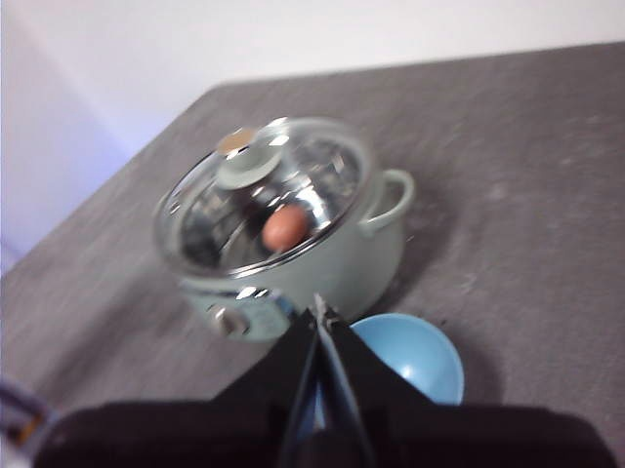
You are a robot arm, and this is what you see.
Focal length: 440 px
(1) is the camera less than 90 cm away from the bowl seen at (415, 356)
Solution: yes
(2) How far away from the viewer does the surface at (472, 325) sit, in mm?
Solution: Maybe 416 mm.
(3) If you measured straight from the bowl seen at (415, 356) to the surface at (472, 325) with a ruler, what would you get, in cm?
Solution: Somewhere around 7.0 cm.
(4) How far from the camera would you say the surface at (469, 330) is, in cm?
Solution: I'd estimate 41.4 cm.
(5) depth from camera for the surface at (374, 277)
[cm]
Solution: 42.2 cm, roughly.
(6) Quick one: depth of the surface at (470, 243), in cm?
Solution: It's about 48.3 cm away.
